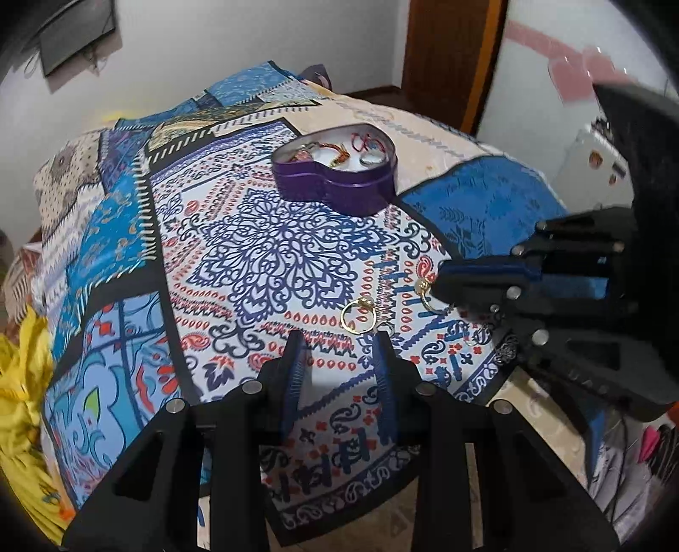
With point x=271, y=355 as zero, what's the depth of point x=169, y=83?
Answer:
69.4 cm
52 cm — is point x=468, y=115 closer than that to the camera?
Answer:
no
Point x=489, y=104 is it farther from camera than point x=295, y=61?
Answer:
no
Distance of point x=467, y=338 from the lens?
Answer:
12.2 cm
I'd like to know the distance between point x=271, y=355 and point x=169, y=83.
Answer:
143.0 cm
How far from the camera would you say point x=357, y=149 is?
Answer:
20.3 cm
